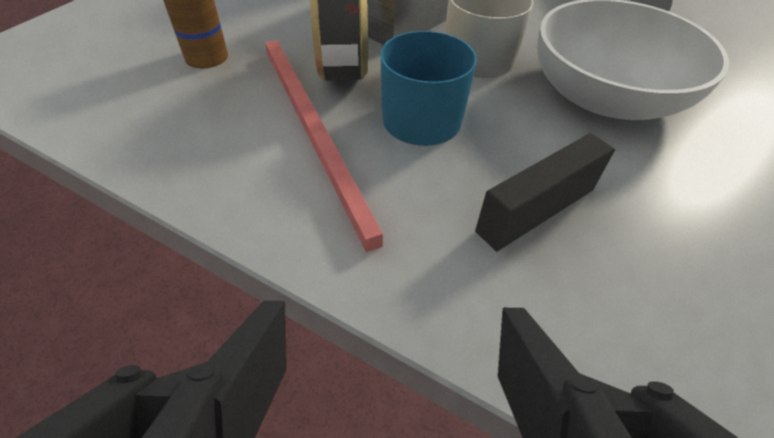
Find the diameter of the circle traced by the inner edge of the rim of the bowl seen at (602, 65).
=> ~0.114 metres
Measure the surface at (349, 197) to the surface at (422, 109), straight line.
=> ~0.072 metres
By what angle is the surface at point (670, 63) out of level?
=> ~48 deg
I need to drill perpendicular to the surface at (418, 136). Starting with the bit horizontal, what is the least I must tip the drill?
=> ~4 deg
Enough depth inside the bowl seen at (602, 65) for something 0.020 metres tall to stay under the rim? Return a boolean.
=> true
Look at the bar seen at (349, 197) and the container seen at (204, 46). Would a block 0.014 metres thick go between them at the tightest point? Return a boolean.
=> true
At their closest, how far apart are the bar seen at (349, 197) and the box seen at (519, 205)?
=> ~0.052 metres
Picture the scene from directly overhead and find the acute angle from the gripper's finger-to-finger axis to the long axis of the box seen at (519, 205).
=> ~37 deg
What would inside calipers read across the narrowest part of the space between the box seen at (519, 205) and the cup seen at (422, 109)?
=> ~0.065 metres
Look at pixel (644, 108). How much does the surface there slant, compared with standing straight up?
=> ~15 deg
